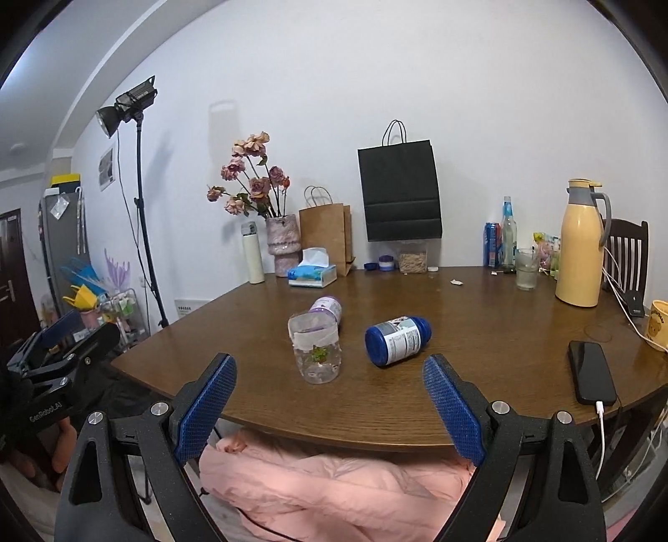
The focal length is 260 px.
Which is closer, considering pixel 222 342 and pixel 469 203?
pixel 222 342

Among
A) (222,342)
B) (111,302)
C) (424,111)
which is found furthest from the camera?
(111,302)

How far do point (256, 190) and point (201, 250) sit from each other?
0.61m

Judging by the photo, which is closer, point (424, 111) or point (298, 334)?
point (298, 334)

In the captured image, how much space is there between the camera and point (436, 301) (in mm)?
589

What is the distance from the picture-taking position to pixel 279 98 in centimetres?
87.5

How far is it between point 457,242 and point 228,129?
3.660ft

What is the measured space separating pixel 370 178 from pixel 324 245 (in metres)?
0.30

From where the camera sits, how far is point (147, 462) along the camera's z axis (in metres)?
0.04

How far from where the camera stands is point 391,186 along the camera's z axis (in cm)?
76.7

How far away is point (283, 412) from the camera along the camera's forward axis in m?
0.29

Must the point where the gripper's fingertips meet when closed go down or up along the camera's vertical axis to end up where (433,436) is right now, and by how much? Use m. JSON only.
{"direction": "down", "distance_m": 0.127}

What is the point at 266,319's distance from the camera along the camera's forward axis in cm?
59.7

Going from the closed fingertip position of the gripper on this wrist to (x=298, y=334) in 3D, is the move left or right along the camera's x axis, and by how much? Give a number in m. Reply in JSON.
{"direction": "left", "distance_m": 0.042}

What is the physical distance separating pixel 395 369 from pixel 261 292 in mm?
578

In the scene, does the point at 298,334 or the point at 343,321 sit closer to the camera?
the point at 298,334

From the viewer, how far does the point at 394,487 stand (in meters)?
0.21

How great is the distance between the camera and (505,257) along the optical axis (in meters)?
0.76

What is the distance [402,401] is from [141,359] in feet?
1.71

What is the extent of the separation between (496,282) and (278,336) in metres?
0.63

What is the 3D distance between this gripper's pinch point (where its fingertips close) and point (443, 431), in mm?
199

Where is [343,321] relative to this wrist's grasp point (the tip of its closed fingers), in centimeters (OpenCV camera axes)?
(2.7, 4.5, 41.7)

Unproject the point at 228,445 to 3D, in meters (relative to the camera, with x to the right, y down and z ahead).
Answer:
(-0.207, 0.330, 0.418)

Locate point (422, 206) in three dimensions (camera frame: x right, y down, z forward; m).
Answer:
(0.289, -0.240, 0.744)

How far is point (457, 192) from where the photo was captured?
801 mm

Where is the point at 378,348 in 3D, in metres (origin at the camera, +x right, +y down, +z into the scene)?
(0.069, 0.093, 0.354)

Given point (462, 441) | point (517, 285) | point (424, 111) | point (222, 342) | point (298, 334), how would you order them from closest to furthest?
1. point (462, 441)
2. point (298, 334)
3. point (222, 342)
4. point (517, 285)
5. point (424, 111)
